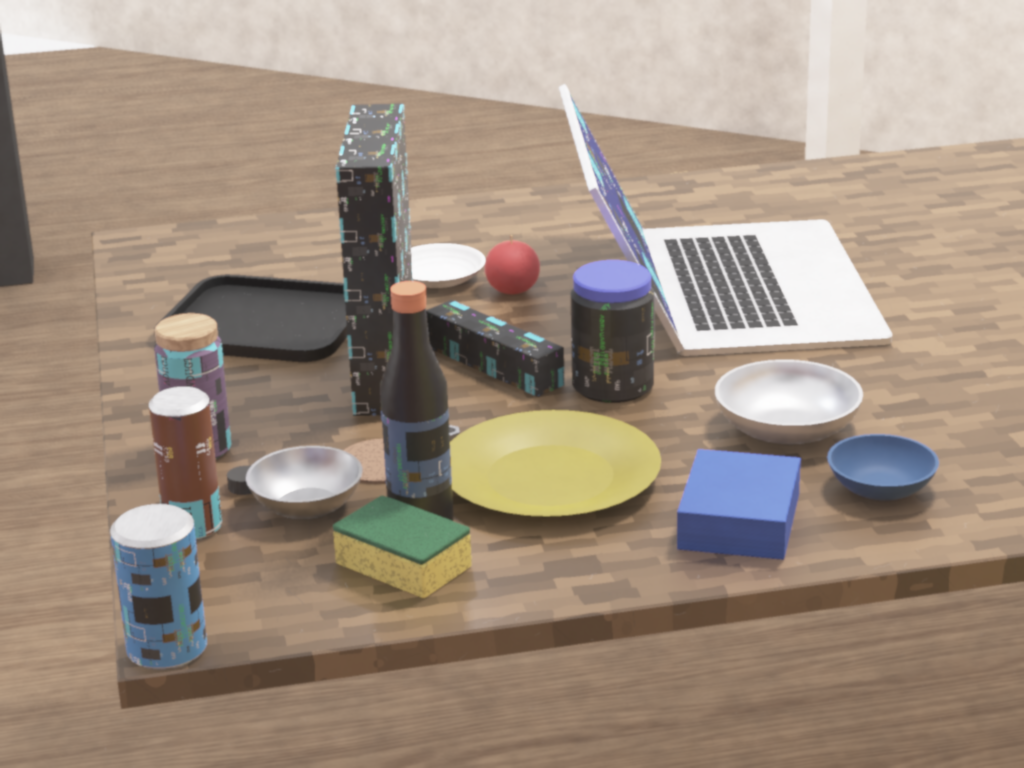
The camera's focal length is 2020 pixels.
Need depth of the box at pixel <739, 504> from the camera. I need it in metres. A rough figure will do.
1.8 metres
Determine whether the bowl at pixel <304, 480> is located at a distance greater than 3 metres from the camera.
no
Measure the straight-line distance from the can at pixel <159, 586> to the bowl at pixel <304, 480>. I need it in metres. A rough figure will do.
0.3 metres
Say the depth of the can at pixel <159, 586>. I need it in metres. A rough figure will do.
1.6 metres
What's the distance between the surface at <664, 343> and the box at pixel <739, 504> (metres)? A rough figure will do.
0.4 metres
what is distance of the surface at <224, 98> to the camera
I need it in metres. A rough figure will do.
5.7 metres
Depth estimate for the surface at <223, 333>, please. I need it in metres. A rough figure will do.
2.2 metres
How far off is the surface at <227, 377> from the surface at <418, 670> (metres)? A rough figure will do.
1.1 metres
